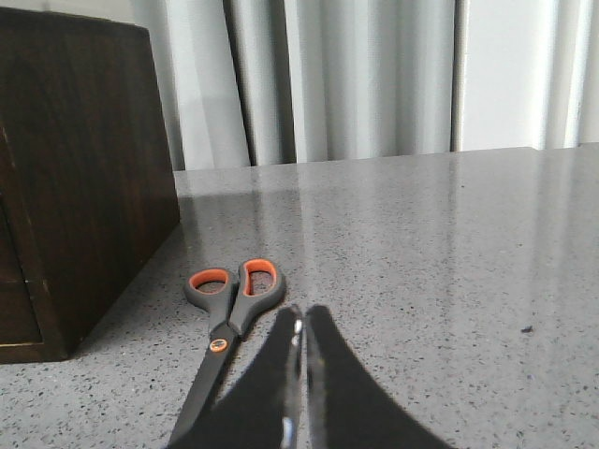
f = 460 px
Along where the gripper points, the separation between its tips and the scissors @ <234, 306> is 183 mm.
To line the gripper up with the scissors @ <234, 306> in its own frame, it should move 47 mm to the left and 104 mm down.
